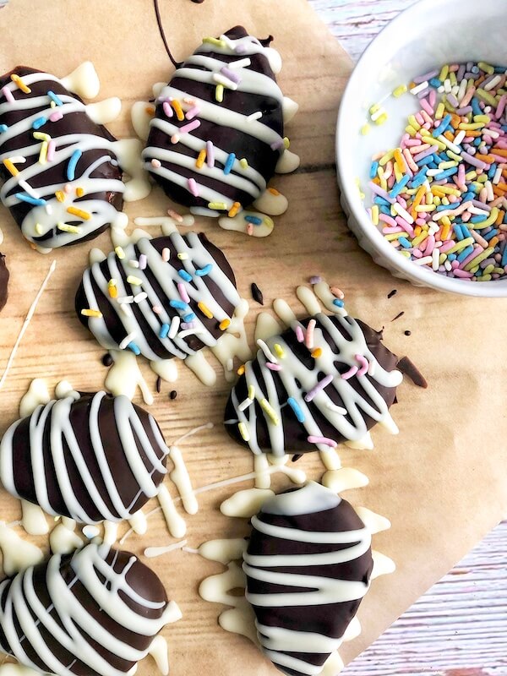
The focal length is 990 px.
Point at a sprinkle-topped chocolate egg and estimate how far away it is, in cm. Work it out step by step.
Pixel: (220, 126)
Endpoints: (197, 212), (246, 31)
Apparent size = √((246 − 197)² + (212 − 31)²) = 188 px
True size ≈ 6.3 cm
Depth = focal length × true size ÷ apparent size = 990 × 6.3 ÷ 188 = 33.2 cm
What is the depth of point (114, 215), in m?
0.343
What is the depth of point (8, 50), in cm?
34.9
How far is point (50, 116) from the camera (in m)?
0.331
